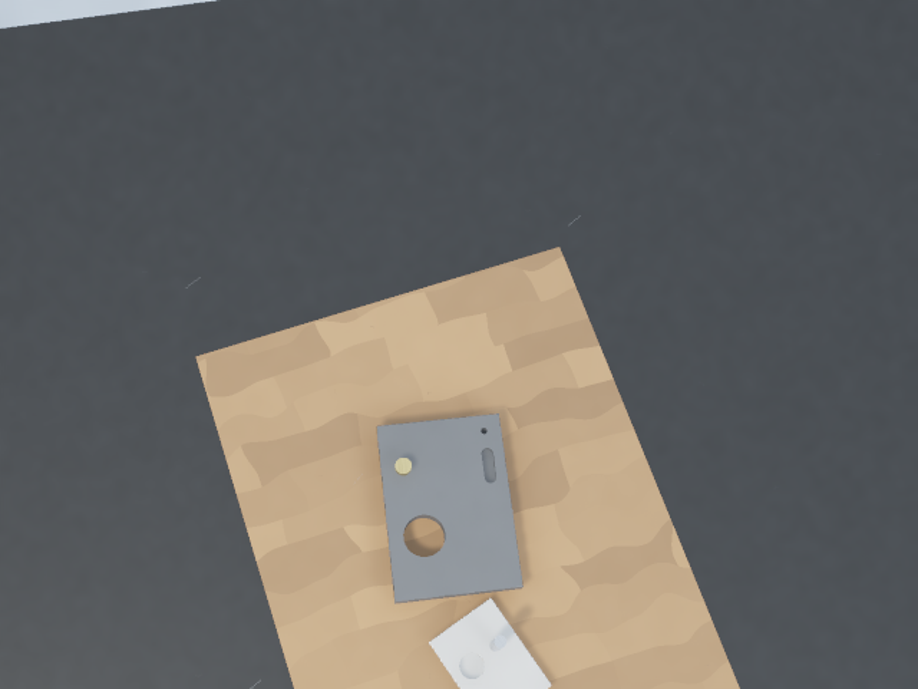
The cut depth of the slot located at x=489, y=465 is 0.2 inches.
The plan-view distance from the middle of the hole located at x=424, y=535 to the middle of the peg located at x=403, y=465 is 2.2 inches.
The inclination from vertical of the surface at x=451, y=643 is 90°.
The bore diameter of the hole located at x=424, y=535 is 1.3 inches.
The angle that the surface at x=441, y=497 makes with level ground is 0°.
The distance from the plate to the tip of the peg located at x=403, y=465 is 0.3 inches.
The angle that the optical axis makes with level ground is 71°.
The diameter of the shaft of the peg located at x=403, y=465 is 0.5 inches.
